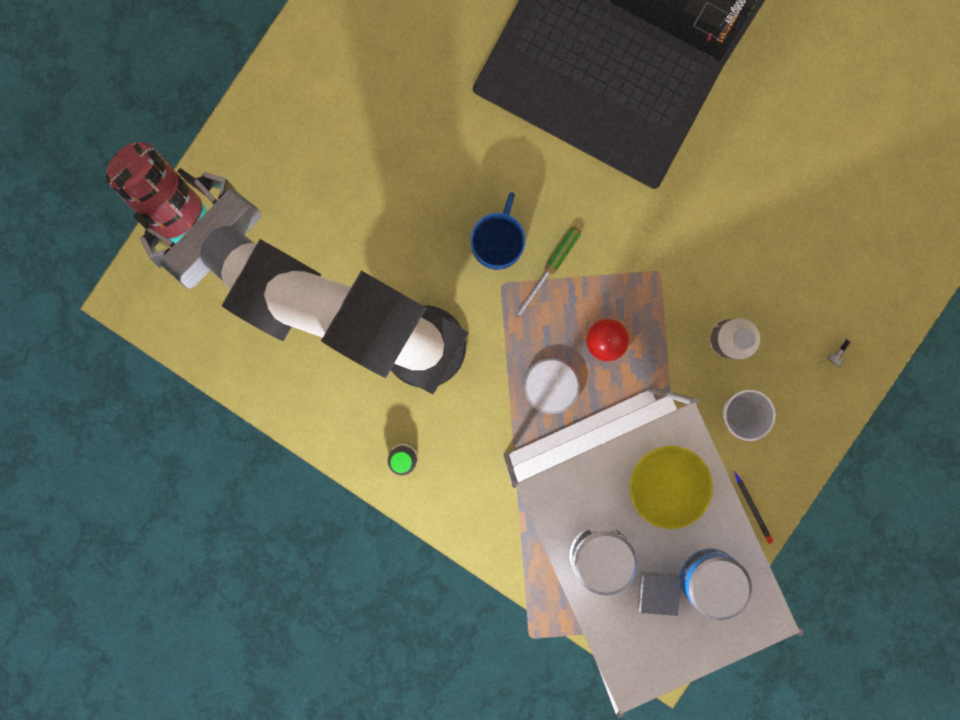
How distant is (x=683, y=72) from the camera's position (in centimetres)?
317.6

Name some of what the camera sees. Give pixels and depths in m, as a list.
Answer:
- bottle (402, 459): 3.059 m
- can (551, 385): 3.158 m

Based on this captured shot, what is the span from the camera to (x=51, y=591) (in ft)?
13.205

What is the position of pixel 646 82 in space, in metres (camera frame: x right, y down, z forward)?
(0.252, -0.420, 3.176)

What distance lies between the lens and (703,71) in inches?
125.09

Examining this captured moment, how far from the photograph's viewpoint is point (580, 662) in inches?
158.70

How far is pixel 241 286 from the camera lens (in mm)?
2756

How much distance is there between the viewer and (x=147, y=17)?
4013mm

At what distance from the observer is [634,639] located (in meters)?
2.554

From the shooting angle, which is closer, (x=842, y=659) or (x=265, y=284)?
(x=265, y=284)

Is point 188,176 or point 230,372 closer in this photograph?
point 188,176

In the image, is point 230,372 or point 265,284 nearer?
point 265,284

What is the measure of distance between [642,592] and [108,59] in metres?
1.953

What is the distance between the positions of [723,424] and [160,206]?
910mm

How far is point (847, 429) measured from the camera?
319.6 cm

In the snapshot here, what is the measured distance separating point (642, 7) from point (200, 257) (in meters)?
0.786

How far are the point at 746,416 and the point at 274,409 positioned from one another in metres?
0.718

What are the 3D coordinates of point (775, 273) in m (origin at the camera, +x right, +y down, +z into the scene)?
(0.450, -0.132, 3.193)
